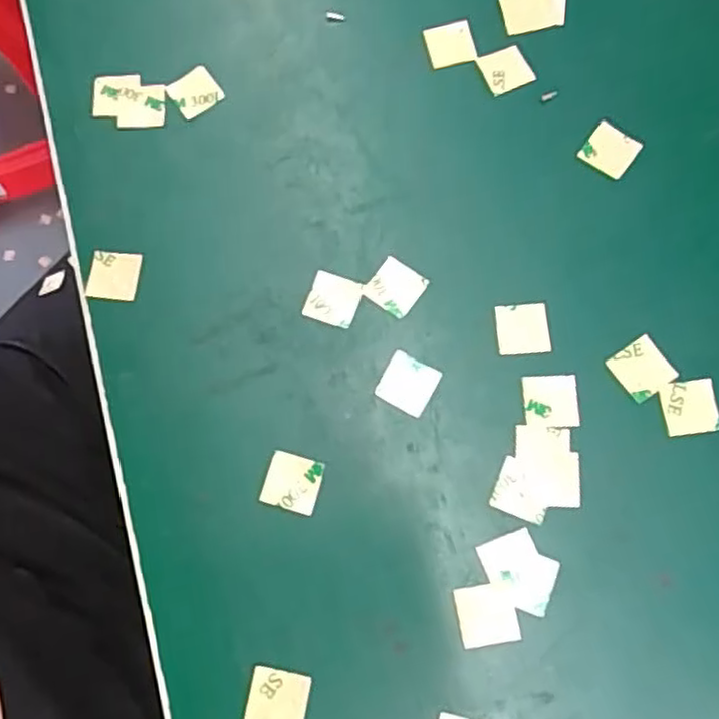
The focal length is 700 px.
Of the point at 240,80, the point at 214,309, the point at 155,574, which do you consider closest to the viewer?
the point at 155,574

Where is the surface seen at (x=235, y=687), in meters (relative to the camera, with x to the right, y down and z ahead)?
(-0.033, 0.088, 0.187)

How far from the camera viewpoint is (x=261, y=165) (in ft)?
0.75

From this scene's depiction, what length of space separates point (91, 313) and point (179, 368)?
34mm

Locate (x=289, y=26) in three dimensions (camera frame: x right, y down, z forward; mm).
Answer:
(-24, -115, 242)

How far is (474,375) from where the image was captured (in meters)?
0.21

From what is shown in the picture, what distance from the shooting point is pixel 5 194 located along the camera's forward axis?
910mm

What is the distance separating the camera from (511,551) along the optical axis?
19.4 centimetres

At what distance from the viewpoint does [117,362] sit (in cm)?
21.2

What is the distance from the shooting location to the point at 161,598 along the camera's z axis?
7.62 inches

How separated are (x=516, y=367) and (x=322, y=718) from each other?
0.11 meters

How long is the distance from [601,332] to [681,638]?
0.09 meters

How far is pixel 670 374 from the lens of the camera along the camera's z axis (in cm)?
20.5

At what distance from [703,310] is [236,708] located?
0.574ft

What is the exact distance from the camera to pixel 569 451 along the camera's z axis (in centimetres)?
20.1

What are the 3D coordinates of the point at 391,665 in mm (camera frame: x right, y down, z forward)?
(8, 82, 188)

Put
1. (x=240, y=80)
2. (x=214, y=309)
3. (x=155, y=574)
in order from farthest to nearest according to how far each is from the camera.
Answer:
(x=240, y=80)
(x=214, y=309)
(x=155, y=574)

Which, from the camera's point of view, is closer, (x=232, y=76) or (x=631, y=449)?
(x=631, y=449)

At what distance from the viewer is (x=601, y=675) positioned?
186 mm

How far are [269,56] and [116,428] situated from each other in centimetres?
13.4

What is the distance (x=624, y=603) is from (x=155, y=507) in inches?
5.24

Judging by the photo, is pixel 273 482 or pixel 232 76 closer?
pixel 273 482

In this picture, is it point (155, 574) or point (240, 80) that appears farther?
point (240, 80)
